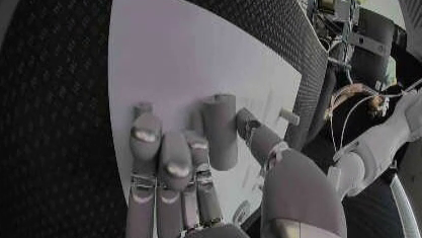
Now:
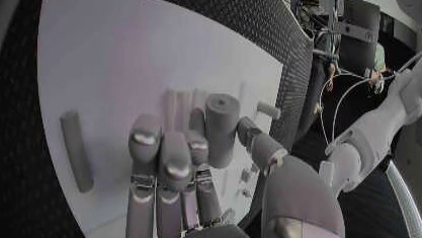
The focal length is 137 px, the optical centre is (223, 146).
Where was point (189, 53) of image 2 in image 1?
[235, 64]
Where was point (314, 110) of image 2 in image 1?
[323, 117]
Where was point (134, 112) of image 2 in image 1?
[189, 109]
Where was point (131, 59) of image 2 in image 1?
[192, 63]
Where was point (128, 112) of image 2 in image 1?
[185, 108]
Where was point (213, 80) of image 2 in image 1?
[249, 87]
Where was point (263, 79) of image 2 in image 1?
[285, 88]
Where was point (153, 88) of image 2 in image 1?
[206, 90]
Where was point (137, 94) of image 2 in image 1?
[194, 94]
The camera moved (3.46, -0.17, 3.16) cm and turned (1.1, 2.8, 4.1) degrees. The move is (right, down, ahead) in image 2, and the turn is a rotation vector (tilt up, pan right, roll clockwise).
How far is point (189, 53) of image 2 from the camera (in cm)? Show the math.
Same point in image 1: (235, 64)
Lens distortion: too large to triangulate
Depth ~ 12.3 cm
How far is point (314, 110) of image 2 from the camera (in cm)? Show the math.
Same point in image 1: (323, 117)
Lens distortion: too large to triangulate
Depth ~ 132.2 cm
